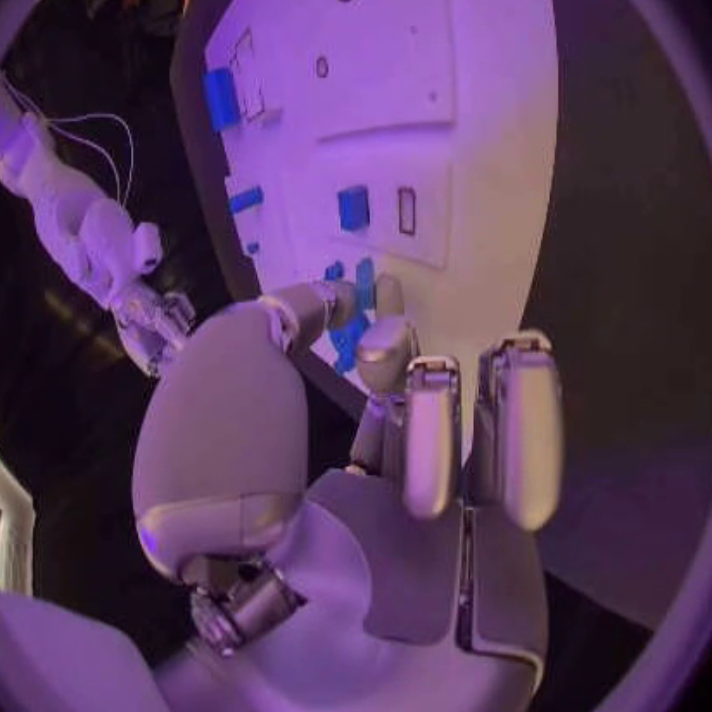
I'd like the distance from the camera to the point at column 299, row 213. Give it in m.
Roughly 0.209 m.
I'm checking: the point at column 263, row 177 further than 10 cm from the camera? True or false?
True.
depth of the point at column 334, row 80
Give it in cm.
Roughly 10.9 cm.
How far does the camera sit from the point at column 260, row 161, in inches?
Roughly 8.2 in.
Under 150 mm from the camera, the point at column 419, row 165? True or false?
True.
